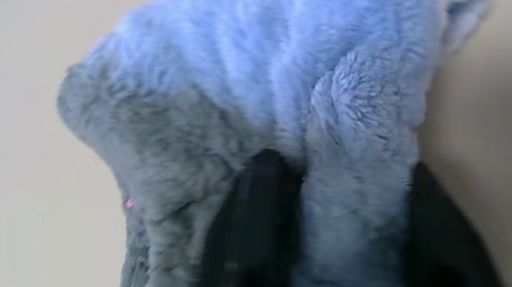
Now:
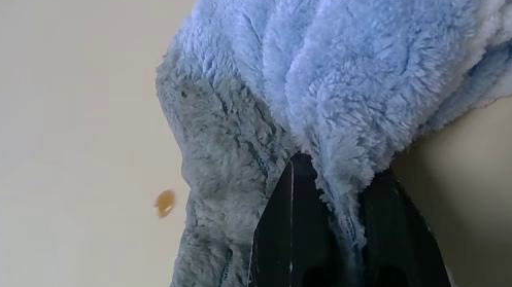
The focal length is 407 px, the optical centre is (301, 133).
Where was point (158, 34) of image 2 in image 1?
out of view
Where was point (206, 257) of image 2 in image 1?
moved
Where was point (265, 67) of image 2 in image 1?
moved
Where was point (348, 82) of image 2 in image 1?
moved
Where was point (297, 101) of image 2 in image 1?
moved
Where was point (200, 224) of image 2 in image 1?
moved
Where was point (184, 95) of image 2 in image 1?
moved
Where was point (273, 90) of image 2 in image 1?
moved
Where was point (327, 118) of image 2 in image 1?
moved
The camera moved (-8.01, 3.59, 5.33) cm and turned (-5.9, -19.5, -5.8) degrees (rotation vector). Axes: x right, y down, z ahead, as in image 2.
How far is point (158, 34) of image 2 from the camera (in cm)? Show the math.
Match in image 1: out of view, so can't triangulate
Depth ~ 21.8 cm
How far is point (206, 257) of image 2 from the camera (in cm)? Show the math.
Match in image 1: it moved, so can't triangulate
Depth ~ 10.7 cm
